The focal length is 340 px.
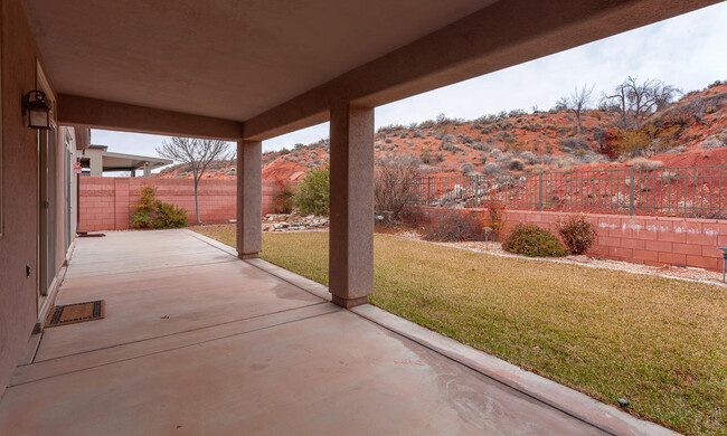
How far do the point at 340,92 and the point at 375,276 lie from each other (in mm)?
2935

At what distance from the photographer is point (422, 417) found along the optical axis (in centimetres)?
203

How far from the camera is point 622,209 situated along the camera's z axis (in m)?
9.65

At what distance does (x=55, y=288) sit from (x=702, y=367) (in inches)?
278

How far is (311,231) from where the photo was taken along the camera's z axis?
1191 centimetres

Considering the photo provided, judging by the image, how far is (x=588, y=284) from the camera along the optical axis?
4.97 m

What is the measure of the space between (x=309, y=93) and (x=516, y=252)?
557 cm

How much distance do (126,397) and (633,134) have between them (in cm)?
2245

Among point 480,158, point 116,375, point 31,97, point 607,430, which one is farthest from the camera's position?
point 480,158

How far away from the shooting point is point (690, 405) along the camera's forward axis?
7.02ft

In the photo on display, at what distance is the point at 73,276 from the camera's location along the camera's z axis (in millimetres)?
5434

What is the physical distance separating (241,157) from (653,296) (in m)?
7.03

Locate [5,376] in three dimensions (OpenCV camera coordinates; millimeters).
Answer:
(-2351, 1038, 2225)

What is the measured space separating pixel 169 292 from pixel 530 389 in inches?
175

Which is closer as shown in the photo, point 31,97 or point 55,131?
point 31,97

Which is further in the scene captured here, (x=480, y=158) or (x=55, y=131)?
(x=480, y=158)

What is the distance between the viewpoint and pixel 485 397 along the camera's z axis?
2.23 metres

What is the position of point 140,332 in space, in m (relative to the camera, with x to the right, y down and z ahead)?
(-2.18, 1.12, 3.31)

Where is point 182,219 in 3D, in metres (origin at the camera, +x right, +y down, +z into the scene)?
(-6.96, 0.06, 13.08)

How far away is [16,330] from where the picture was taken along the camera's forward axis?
246 cm

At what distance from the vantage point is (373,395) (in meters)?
2.26

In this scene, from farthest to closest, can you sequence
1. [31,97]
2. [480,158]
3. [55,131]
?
1. [480,158]
2. [55,131]
3. [31,97]

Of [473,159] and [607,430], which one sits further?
[473,159]
